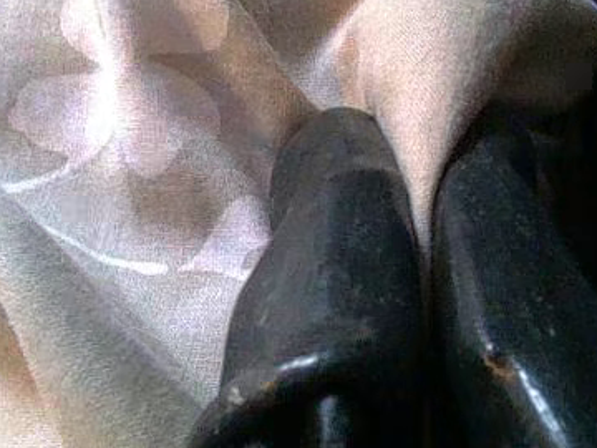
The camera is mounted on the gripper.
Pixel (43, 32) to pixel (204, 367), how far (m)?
It comes to 0.06 m.
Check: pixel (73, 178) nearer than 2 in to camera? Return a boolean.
false
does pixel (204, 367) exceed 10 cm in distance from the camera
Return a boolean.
false
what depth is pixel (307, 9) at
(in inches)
Approximately 4 in.
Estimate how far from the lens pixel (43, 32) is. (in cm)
That's 10 cm.
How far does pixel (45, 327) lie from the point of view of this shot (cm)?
About 8 cm.
